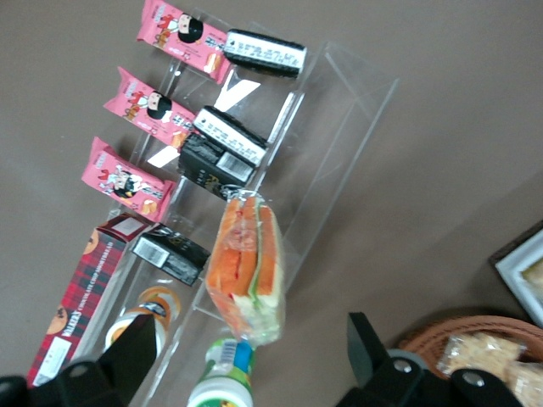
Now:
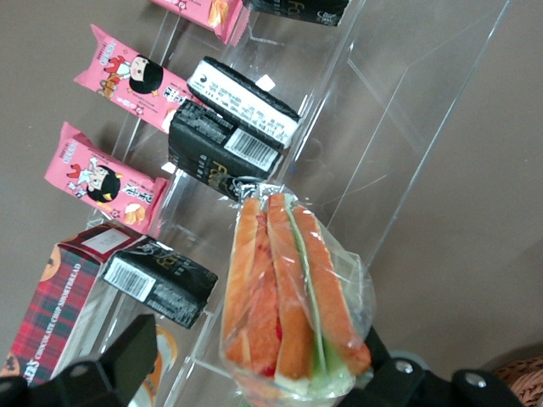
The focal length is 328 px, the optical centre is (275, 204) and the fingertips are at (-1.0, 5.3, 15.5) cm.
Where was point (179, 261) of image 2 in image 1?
[183, 241]
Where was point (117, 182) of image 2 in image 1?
[136, 183]
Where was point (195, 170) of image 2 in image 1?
[196, 178]
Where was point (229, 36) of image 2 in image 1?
[220, 79]
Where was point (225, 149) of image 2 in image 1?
[217, 167]
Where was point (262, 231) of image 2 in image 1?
[238, 222]
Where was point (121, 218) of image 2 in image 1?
[139, 210]
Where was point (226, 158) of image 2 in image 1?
[218, 173]
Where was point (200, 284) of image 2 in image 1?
[198, 257]
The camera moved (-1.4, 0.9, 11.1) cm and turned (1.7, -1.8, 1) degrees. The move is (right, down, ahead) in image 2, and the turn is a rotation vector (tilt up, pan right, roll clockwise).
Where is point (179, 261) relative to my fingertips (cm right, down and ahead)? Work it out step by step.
Same point in image 1: (183, 241)
Lens distortion: small, but the parallax is too slight for a reliable depth
Depth by eye ≈ 25.3 cm
Right of the camera = (x − centre x) × depth / focal length = (179 − 275) × 25.3 / 328 = -7.4 cm
Down from the camera = (y − centre y) × depth / focal length = (261 − 204) × 25.3 / 328 = 4.4 cm
From the fingertips = (right, down, depth) − fingertips = (-7.4, 4.4, 25.3) − (-1.0, 5.3, 15.5) = (-6.4, -0.9, 9.8) cm
Would closing now pinch that exact spot? no
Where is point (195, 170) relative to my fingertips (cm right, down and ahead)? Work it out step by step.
Same point in image 1: (196, 178)
Lens distortion: small
Without the rotation = (196, 178) rotated by (-1.7, 1.8, -1) degrees = (207, 189)
Parallax in y = 189 − 170 = 19 px
Pixels from centre = 189 − 204 = -15 px
Depth = (focal length × move down − pixels from centre × move ahead) / parallax = (328 × 0.9 − (-15) × 11.1) / 19 = (295.2 − (-166.5)) / 19 = 461.7 / 19 = 24.3 cm
Right of the camera = (x − centre x) × depth / focal length = (195 − 275) × 24.3 / 328 = -5.9 cm
Down from the camera = (y − centre y) × depth / focal length = (170 − 204) × 24.3 / 328 = -2.5 cm
From the fingertips = (right, down, depth) − fingertips = (-5.9, -2.5, 24.3) − (-1.0, 5.3, 15.5) = (-4.9, -7.8, 8.8) cm
Would closing now pinch that exact spot? no
